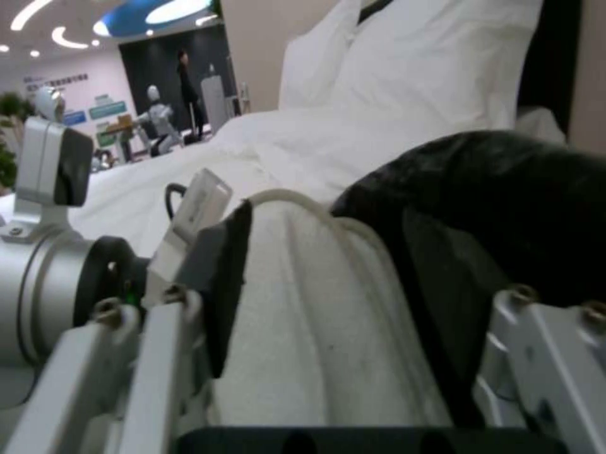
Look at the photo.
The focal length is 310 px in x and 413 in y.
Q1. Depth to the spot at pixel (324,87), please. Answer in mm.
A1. 1194 millimeters

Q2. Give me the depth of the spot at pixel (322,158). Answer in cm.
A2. 50 centimeters

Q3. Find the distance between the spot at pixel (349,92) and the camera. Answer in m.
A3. 0.91 meters

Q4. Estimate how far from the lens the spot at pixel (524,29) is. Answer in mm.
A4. 616 millimeters

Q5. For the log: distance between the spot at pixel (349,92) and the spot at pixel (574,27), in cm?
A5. 51 centimeters

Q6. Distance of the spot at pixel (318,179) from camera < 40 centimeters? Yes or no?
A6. no

